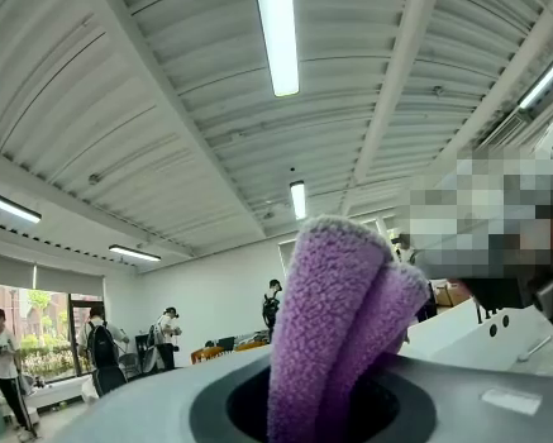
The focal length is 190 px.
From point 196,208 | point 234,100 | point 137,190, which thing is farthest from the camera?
point 196,208

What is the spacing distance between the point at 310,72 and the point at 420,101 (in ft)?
4.689

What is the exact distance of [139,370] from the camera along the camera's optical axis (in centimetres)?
313.8

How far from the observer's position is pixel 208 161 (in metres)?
1.944

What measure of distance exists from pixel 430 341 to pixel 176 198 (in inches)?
132.62

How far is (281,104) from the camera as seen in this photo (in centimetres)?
173.6

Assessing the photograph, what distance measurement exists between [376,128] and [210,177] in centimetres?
212.7

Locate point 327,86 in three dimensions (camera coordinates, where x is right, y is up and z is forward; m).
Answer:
(0.437, 1.284, 1.606)

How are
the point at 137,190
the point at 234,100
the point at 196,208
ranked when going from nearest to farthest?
1. the point at 234,100
2. the point at 137,190
3. the point at 196,208

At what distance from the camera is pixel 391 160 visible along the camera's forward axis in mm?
2818

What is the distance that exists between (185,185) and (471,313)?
141.61 inches

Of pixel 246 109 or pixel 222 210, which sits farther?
pixel 222 210

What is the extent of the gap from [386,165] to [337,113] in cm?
159.7

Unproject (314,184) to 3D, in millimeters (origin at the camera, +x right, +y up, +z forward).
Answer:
(625, 634, 3162)

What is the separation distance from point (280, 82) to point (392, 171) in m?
2.830

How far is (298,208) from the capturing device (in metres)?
3.049

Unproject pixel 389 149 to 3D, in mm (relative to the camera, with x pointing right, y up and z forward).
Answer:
(1665, 1136, 2567)

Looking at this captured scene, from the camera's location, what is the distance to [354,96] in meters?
1.724

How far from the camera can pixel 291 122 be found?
195.7 centimetres

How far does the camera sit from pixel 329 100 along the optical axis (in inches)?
69.08

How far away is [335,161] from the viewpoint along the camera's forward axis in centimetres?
269.6

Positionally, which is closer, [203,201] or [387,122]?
[387,122]
